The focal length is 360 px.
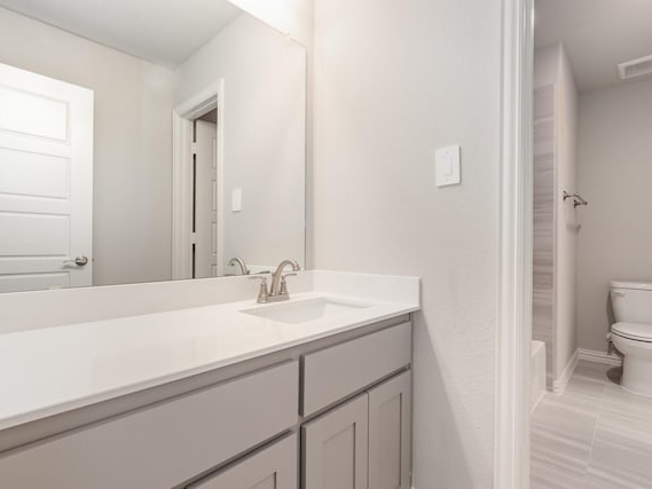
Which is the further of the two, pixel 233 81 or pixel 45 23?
pixel 233 81

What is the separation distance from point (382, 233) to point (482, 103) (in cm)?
56

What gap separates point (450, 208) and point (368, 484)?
915 mm

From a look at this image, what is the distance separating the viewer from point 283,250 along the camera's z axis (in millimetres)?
1586

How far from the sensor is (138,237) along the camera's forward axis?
1.14 meters

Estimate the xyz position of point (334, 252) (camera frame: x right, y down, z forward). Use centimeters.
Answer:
(3, 4, 159)

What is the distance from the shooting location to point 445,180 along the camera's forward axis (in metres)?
1.24

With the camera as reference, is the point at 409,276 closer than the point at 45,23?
No

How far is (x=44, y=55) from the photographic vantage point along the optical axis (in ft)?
3.12

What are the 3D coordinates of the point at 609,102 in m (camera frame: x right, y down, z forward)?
(2.31, -1.16, 2.99)

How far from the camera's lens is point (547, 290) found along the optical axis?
2.32 meters

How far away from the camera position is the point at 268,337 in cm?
88

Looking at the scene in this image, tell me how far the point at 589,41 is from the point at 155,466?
3124mm

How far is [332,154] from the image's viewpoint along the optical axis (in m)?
1.59

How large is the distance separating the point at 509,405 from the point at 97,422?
43.4 inches

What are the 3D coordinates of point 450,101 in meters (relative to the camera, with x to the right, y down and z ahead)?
(0.43, -0.49, 1.24)

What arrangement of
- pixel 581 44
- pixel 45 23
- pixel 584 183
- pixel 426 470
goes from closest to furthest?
pixel 45 23 → pixel 426 470 → pixel 581 44 → pixel 584 183

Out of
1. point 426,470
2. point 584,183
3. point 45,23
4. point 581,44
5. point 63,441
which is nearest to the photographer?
point 63,441

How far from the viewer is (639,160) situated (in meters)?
2.87

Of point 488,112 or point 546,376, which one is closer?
point 488,112

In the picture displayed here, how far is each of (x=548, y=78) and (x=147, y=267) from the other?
259cm

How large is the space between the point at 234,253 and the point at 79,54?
2.60ft

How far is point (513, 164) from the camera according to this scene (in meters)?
1.11
